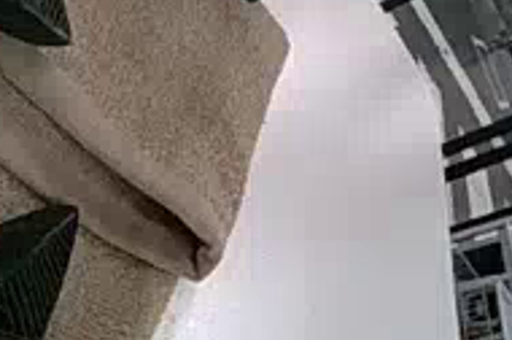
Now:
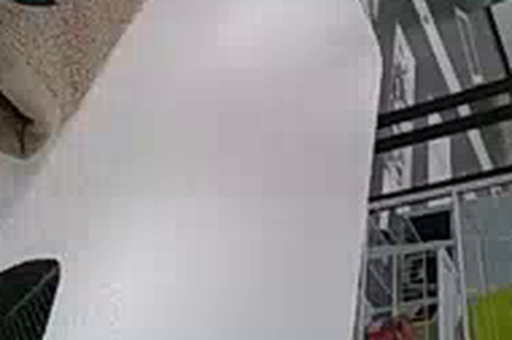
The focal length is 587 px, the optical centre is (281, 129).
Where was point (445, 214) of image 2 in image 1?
[495, 246]
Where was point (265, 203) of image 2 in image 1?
[372, 264]
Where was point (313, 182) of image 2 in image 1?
[406, 237]
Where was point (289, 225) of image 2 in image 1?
[394, 283]
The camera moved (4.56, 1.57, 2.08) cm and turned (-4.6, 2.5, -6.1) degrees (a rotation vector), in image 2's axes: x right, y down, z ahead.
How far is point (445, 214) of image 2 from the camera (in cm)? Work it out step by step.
Match in image 1: (495, 246)
Lens distortion: small
Without the rotation = (495, 246) rotated by (4.6, -2.5, 6.1) degrees = (453, 216)
Shift in x = 453 − 445 = 8 px, too small to triangulate
Depth ≈ 259.2 cm
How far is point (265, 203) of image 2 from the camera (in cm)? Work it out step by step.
Match in image 1: (372, 264)
Lens distortion: small
Without the rotation = (372, 264) rotated by (4.6, -2.5, 6.1) degrees = (333, 222)
Shift in x = 333 − 265 = 68 px
Pixels from centre = 333 − 281 = 52 px
Depth = (focal length × move right − pixels from centre × move ahead) / shift = (587 × 4.56 − 52 × 2.08) / 68 = (2676.72 − 108.16) / 68 = 2568.56 / 68 = 37.8 cm
